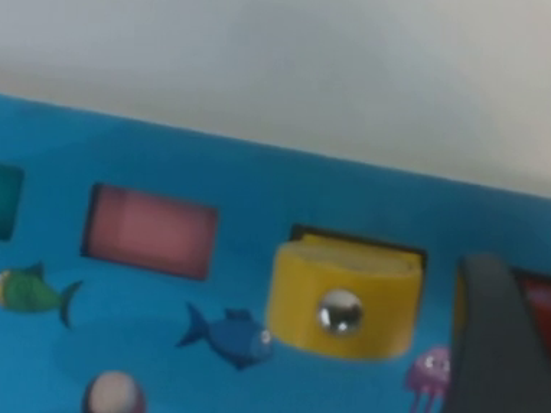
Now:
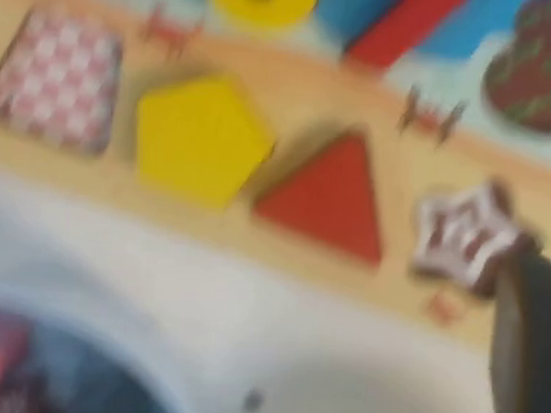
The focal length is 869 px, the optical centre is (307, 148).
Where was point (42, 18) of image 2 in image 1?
out of view
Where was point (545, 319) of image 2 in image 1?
on the gripper
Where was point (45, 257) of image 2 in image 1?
out of view
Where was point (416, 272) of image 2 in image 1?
out of view
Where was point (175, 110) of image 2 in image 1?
out of view
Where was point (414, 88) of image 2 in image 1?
out of view
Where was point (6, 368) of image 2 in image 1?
out of view
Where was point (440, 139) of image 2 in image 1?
out of view
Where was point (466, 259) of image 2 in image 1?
out of view
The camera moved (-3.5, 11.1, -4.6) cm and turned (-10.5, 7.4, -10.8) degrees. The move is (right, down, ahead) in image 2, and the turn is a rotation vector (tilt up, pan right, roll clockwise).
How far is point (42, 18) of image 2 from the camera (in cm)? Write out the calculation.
Same point in image 1: out of view, so can't triangulate
Depth by eye ≈ 23.5 cm
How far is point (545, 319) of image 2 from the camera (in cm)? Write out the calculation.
Same point in image 1: it moves with the camera, so can't triangulate
Depth by eye ≈ 9.3 cm
